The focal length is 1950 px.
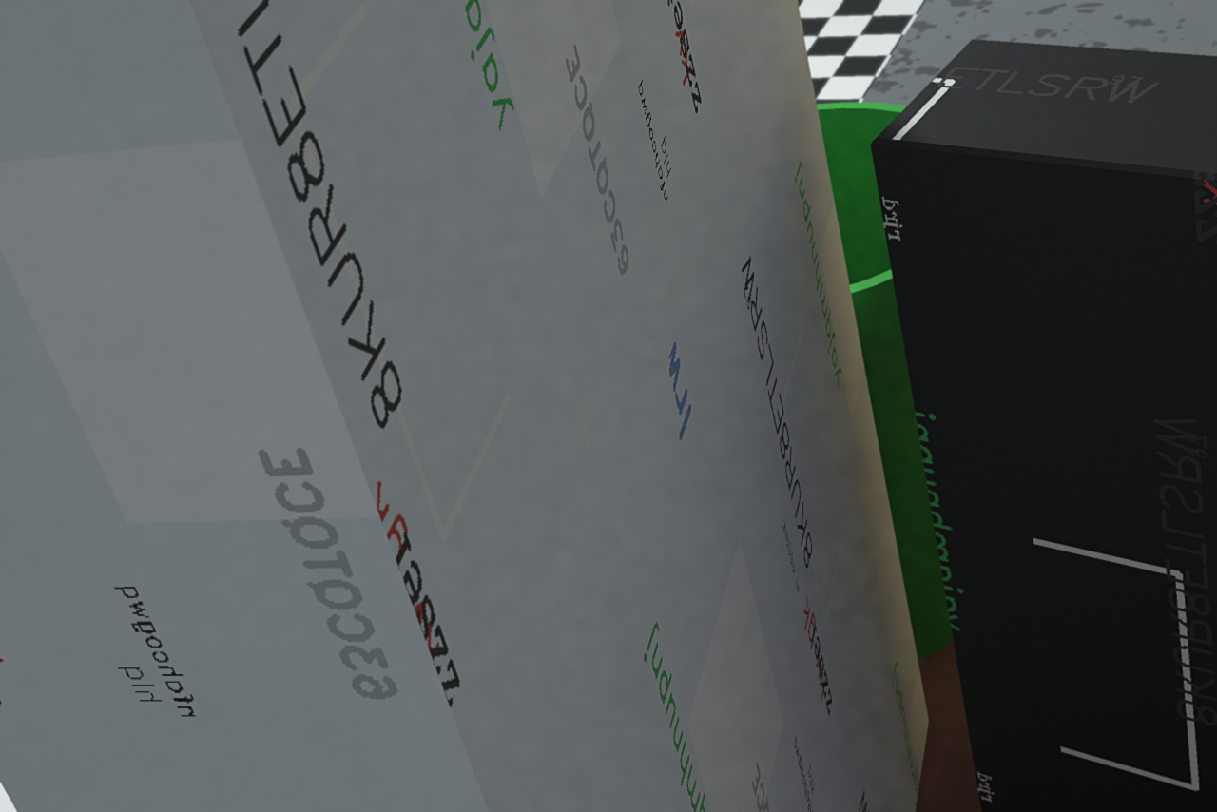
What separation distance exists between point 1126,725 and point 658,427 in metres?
0.148

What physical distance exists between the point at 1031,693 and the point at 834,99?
2.033m

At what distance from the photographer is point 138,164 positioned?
6.17 inches

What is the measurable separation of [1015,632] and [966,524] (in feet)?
0.083

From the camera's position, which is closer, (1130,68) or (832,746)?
(1130,68)

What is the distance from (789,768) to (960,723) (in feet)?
0.452

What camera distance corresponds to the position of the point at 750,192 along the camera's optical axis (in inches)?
12.13

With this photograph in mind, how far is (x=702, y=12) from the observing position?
285mm

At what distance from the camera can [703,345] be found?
278mm

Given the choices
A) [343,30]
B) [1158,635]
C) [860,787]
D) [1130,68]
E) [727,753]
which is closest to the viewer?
[343,30]

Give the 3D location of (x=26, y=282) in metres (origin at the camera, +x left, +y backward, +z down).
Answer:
(0.050, -0.167, -0.011)

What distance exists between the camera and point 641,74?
0.837 feet

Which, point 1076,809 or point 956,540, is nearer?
point 956,540

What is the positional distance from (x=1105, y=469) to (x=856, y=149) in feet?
0.508

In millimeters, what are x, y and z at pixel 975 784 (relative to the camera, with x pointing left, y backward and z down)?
(-81, -427, 83)

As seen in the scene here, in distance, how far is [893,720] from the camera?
40.4 centimetres

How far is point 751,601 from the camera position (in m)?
0.298

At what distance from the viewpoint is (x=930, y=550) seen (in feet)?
1.453

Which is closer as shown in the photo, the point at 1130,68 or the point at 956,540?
the point at 1130,68

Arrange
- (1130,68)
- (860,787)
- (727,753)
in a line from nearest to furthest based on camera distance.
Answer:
(727,753)
(1130,68)
(860,787)

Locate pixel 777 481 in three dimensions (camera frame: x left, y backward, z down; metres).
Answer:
(-0.027, -0.317, 0.012)

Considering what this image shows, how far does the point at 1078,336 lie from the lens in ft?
1.024
